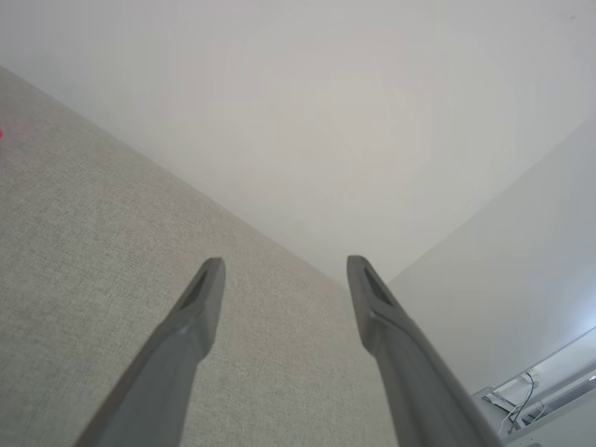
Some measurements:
Of the surface at column 10, row 308 and the surface at column 279, row 307, the one in front from the camera's view is the surface at column 10, row 308.
From the viewpoint of this photo, the surface at column 375, row 417 is 0.302 metres away.
The camera sees the surface at column 65, row 146 at a depth of 0.290 metres.
Measured from the camera, the surface at column 234, row 313 is 0.275 metres away.
Checking the surface at column 5, row 135 against the surface at column 354, row 59, the one with less depth is the surface at column 5, row 135.
The distance separating the surface at column 5, row 135 and the surface at column 234, row 313 is roughly 0.259 metres.
